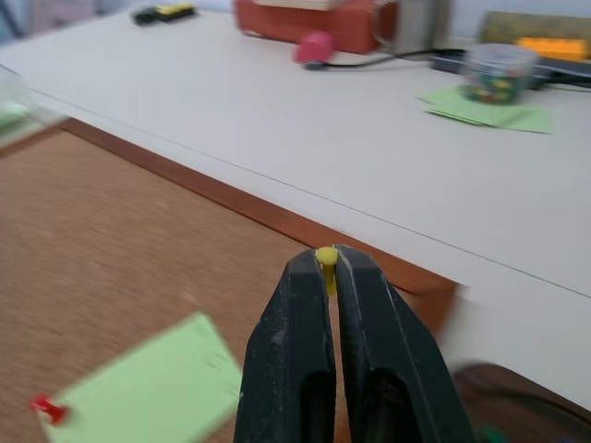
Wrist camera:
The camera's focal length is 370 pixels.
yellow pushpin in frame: 1.
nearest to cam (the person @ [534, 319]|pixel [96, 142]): Can't see any person.
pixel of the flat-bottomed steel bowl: Not in frame.
